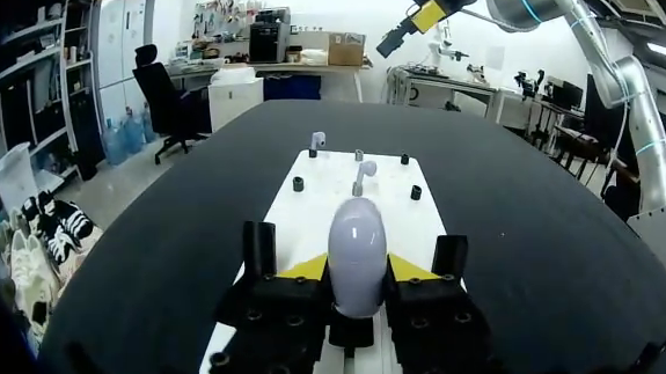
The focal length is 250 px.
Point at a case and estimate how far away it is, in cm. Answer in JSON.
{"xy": [358, 235], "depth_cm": 9.4}
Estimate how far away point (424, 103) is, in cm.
310.1
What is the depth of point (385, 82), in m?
2.942
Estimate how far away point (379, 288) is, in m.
0.097
